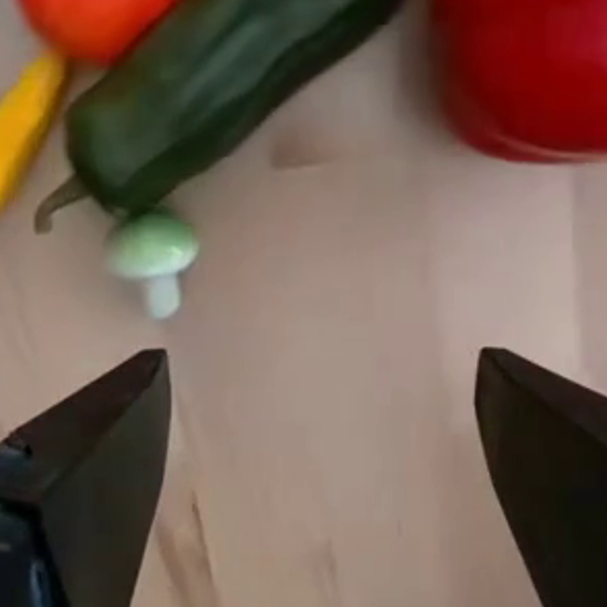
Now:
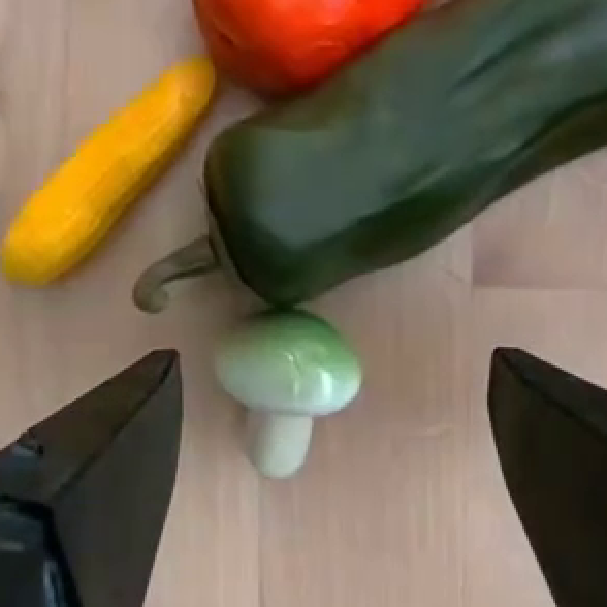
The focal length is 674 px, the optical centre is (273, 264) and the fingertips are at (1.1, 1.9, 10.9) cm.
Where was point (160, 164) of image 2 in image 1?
[43, 125]
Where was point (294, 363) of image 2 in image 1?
[153, 247]
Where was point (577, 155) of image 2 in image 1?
[316, 72]
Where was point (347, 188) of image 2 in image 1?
[149, 134]
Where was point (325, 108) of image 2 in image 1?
[122, 85]
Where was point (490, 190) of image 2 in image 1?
[253, 112]
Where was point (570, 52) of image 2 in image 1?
[282, 12]
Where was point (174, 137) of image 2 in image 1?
[47, 106]
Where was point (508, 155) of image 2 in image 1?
[253, 90]
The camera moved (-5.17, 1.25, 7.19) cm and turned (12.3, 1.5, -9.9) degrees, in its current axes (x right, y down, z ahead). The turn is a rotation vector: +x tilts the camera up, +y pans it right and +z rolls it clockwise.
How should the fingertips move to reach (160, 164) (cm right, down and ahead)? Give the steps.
In image 1: (43, 125)
Lens distortion: small
With the camera's turn undone = (43, 125) rotated by (-12.3, -1.5, 9.9) degrees = (44, 232)
Disparity in x = 44 - 160 = -116 px
Pixels from centre = 44 - 273 = -229 px
Depth = (focal length · move right - pixels from centre · move ahead) / disparity = (674 · (-5.17) - (-229) · 7.19) / (-116) = (-3484.58 - (-1646.51)) / (-116) = -1838.07 / (-116) = 15.8 cm
Right of the camera = (x - centre x) · depth / focal length = (160 - 273) · 15.8 / 674 = -2.6 cm
Down from the camera = (y - centre y) · depth / focal length = (164 - 264) · 15.8 / 674 = -2.3 cm
Offset = (right, down, depth) - fingertips = (-2.6, -2.3, 15.8) - (1.1, 1.9, 10.9) = (-3.7, -4.2, 4.9) cm
If I closed now, would that point be between the fingertips? no
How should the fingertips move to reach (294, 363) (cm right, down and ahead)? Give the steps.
In image 1: (153, 247)
Lens distortion: small
With the camera's turn undone = (153, 247) rotated by (-12.3, -1.5, 9.9) degrees = (125, 370)
Disparity in x = 125 - 294 = -169 px
Pixels from centre = 125 - 273 = -148 px
Depth = (focal length · move right - pixels from centre · move ahead) / disparity = (674 · (-5.17) - (-148) · 7.19) / (-169) = (-3484.58 - (-1064.12)) / (-169) = -2420.46 / (-169) = 14.3 cm
Right of the camera = (x - centre x) · depth / focal length = (294 - 273) · 14.3 / 674 = 0.4 cm
Down from the camera = (y - centre y) · depth / focal length = (363 - 264) · 14.3 / 674 = 2.1 cm
Offset = (right, down, depth) - fingertips = (0.4, 2.1, 14.3) - (1.1, 1.9, 10.9) = (-0.7, 0.2, 3.4) cm
If I closed now, would that point be between the fingertips? no
